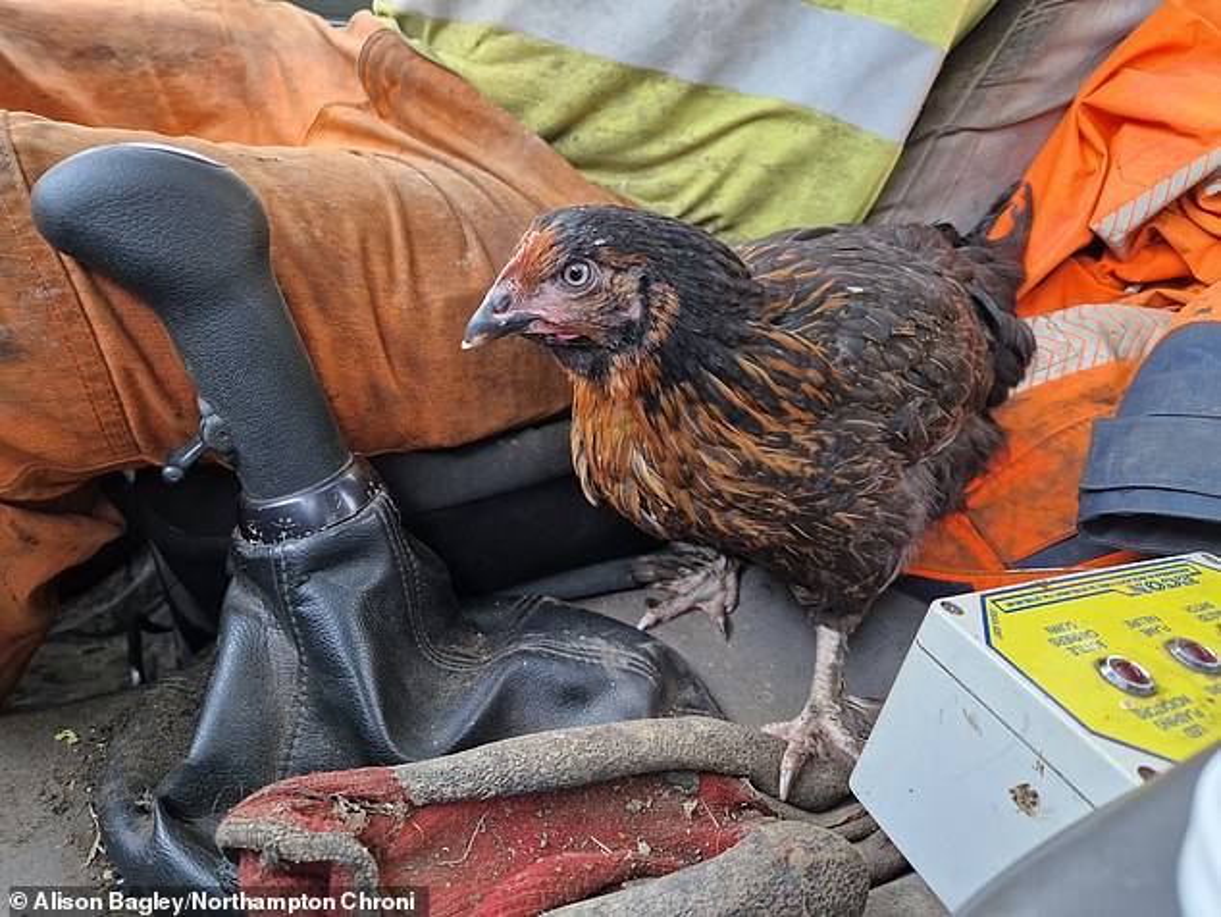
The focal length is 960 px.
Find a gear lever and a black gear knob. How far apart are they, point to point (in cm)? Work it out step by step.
Gear lever: at (305, 550), depth ≈ 32.9 cm
Black gear knob: at (201, 297), depth ≈ 30.9 cm
Offset across the image ≈ 8.7 cm
Depth offset = 32.9 − 30.9 = 2.0 cm
Distance = √(offset across the image² + depth offset²) = √(8.7² + 2.0²) = 8.9 cm
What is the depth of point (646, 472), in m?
0.387
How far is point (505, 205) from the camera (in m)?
0.416
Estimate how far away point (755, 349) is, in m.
0.367
